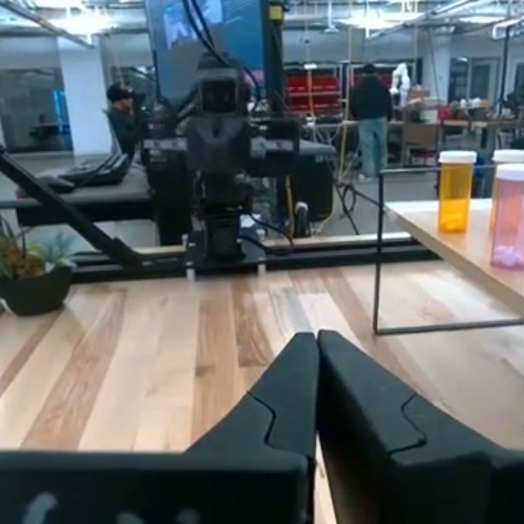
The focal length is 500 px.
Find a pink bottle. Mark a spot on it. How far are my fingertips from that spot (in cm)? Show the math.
Where the fingertips would meet: at (318, 352), depth ≈ 10.9 cm
Pink bottle: at (518, 176), depth ≈ 28.8 cm
Ahead = object depth - fingertip depth = 28.8 - 10.9 = 17.9 cm
Right of the fingertips ≈ 13.4 cm
Down from the fingertips ≈ -7.2 cm
Distance = √(ahead² + right² + down²) = √(17.9² + 13.4² + (-7.2)²) = 23.5 cm
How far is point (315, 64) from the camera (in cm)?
408.7
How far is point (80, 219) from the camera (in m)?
0.724
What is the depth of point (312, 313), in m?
0.614
